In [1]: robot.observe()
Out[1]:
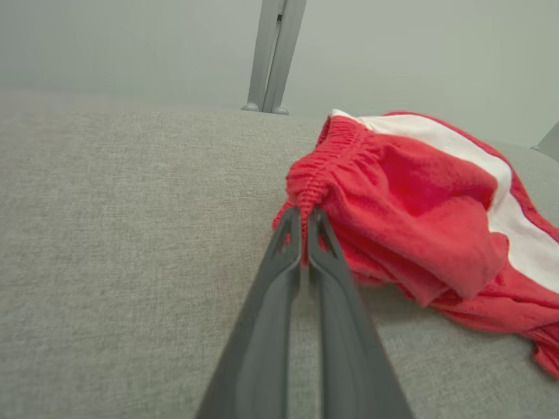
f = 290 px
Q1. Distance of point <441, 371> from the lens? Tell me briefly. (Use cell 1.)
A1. Depth: 14.4 centimeters.

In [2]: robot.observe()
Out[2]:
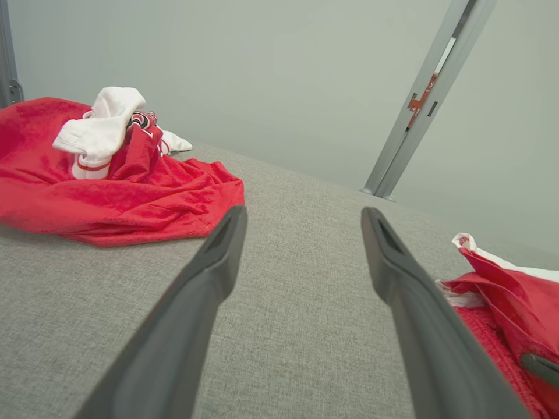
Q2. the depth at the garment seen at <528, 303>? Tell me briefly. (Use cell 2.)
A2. It's about 20.9 centimeters away.

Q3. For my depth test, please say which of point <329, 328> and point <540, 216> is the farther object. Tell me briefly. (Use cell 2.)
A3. point <540, 216>

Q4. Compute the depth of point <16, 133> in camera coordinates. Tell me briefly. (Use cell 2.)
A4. Its depth is about 27.1 centimeters.

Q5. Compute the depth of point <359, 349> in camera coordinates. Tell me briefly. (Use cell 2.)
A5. Estimated at 21.2 centimeters.

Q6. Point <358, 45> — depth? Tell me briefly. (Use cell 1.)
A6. 56.5 centimeters, roughly.

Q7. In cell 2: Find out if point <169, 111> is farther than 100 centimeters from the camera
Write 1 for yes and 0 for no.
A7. 0

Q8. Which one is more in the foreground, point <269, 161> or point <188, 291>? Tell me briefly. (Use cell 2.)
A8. Point <188, 291>.

